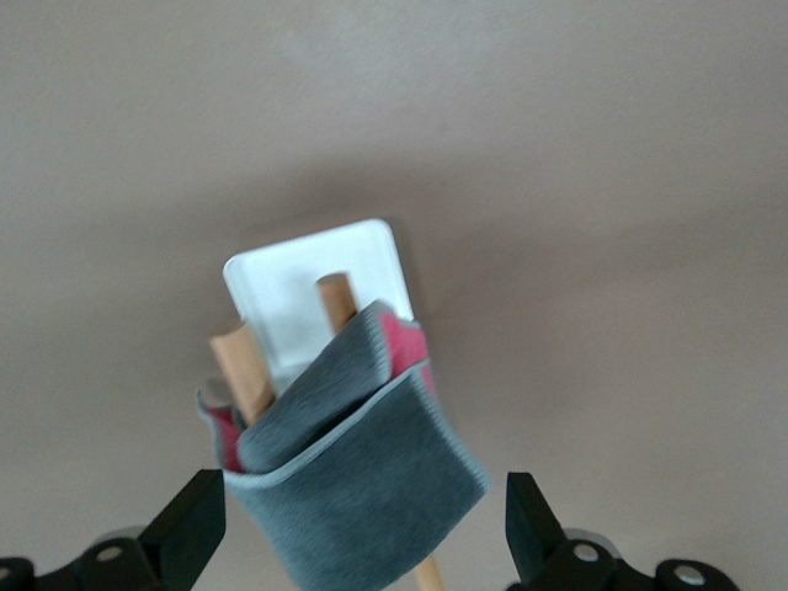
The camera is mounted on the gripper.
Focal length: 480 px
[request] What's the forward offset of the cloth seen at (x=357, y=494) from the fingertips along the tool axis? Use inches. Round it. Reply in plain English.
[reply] 2 in in the pointing direction.
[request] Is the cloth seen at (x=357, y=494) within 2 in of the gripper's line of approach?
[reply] Yes.
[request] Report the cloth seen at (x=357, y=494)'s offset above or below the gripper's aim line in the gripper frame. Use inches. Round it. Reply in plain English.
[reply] Move 1 in down.
